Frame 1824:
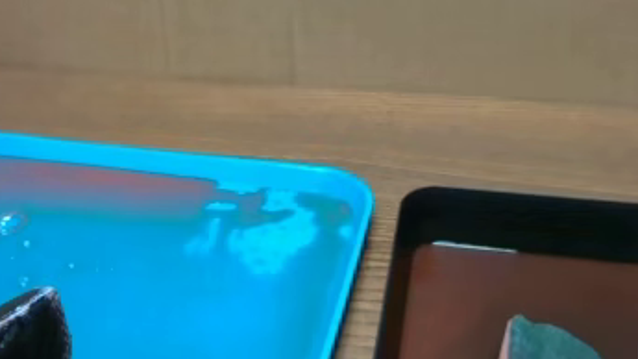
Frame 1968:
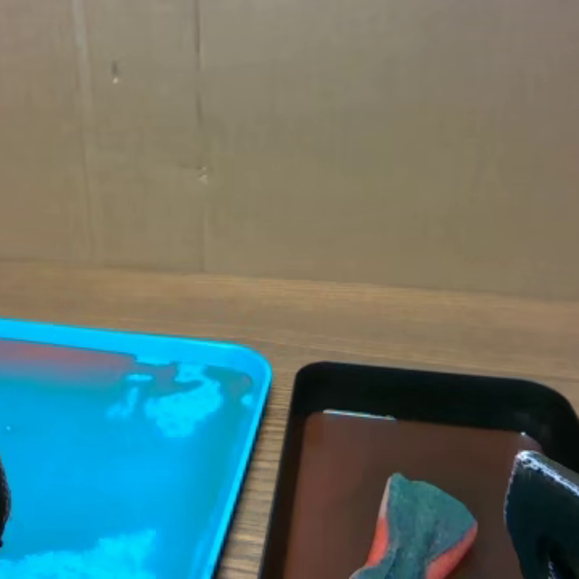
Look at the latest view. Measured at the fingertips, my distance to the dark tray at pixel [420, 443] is 312 mm.
